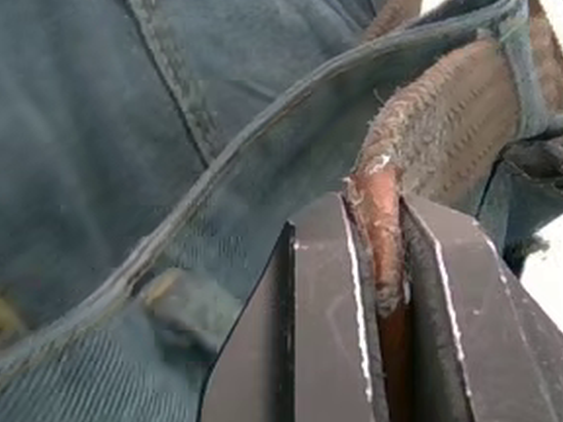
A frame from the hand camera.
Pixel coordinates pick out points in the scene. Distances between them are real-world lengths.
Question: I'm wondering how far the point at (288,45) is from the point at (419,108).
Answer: ~11.3 centimeters

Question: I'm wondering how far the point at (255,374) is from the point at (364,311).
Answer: ~1.2 centimeters

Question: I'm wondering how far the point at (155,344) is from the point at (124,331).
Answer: ~0.7 centimeters

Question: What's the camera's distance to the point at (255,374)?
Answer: ~6.9 centimeters

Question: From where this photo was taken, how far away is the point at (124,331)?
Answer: ~14.6 centimeters

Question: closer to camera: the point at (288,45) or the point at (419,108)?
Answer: the point at (419,108)

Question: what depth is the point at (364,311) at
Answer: ~7.2 centimeters

